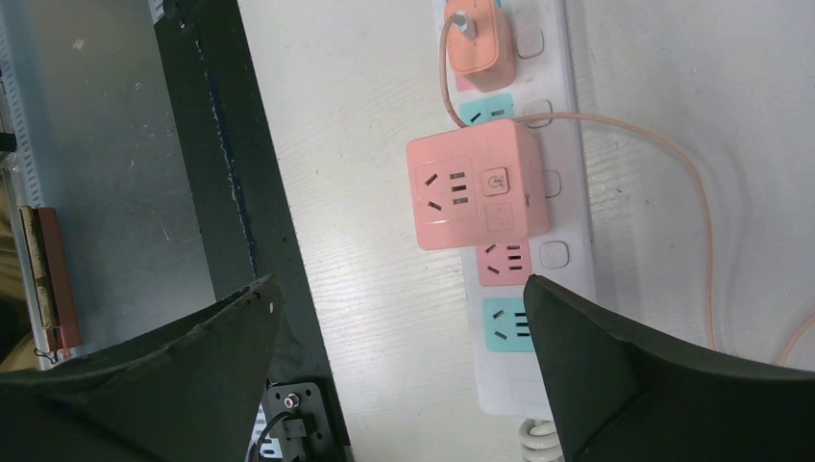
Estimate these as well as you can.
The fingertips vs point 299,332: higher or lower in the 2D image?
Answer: The fingertips are higher in the 2D image.
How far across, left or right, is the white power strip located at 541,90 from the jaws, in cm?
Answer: The horizontal offset in the image from the tool tip to the white power strip located at 541,90 is 7.8 centimetres right.
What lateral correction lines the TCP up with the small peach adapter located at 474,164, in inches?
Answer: Laterally, the small peach adapter located at 474,164 lies away from the gripper tips by 1.3 inches right.
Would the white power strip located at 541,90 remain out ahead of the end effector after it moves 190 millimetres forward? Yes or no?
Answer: No.
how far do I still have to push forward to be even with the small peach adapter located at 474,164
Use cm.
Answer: The small peach adapter located at 474,164 lies ahead of the gripper tips, along the gripper axis, by 7.3 centimetres.
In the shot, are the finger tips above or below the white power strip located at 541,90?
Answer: The finger tips appear below the white power strip located at 541,90 in the shot.
